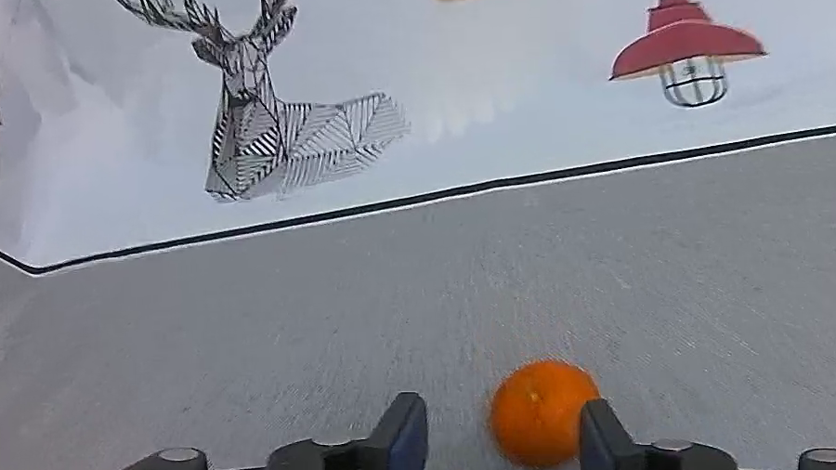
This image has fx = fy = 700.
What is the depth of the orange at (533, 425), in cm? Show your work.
True size ≈ 3.7 cm
Edges: (520, 462), (559, 361)
Size in the image = √((559 − 520)² + (462 − 361)²) = 108 px
Distance from the camera = focal length × true size ÷ size in the image = 700 × 3.7 ÷ 108 = 24.0 cm
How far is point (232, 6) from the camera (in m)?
0.40
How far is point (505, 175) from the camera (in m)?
0.33
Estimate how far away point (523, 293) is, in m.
0.28
